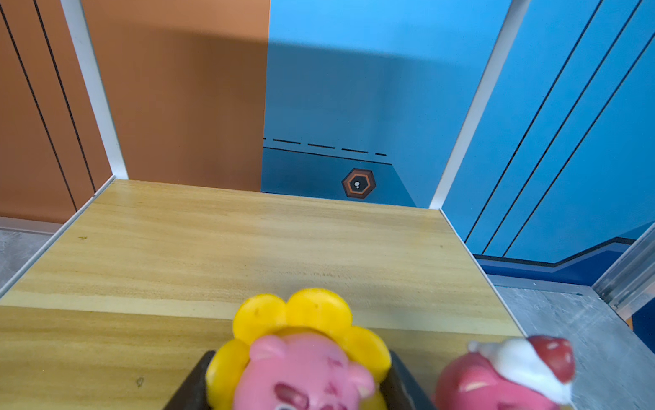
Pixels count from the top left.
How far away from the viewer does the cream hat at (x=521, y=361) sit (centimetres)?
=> approximately 9.4cm
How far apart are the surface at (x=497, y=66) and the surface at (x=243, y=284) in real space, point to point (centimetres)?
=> approximately 22.3cm
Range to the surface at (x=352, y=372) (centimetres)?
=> approximately 7.7cm
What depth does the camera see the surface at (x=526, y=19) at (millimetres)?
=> approximately 307mm
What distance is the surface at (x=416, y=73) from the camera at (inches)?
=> approximately 12.8in
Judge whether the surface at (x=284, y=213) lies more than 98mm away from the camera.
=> yes
